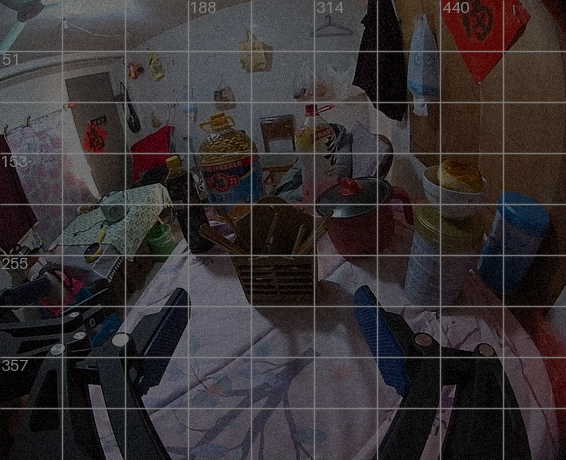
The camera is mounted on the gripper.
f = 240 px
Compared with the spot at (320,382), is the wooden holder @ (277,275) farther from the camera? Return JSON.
{"answer": true}
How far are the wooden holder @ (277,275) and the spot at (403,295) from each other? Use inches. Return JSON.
{"answer_in": 9.8}
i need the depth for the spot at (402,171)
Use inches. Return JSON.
{"answer_in": 51.5}
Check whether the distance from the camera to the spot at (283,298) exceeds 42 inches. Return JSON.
{"answer": false}
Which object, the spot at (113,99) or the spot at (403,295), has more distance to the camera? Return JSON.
{"answer": "spot at (113,99)"}
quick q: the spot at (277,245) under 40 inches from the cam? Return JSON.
{"answer": true}
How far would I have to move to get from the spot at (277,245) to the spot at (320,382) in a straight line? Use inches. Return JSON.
{"answer_in": 9.6}
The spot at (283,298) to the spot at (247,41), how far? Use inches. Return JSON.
{"answer_in": 95.5}
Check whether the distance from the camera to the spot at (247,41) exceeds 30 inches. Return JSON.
{"answer": true}
